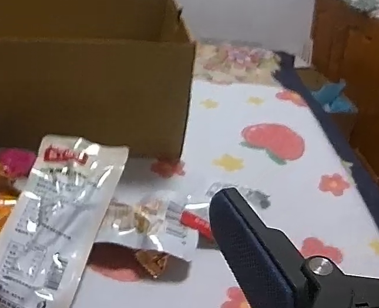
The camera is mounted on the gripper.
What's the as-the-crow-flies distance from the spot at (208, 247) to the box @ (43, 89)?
19.8 cm
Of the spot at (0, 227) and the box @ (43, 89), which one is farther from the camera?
The box @ (43, 89)
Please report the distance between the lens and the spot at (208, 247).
29.2 cm
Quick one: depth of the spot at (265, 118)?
48.7 cm
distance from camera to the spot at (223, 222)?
11.5 cm
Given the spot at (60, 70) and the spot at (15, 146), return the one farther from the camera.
The spot at (15, 146)
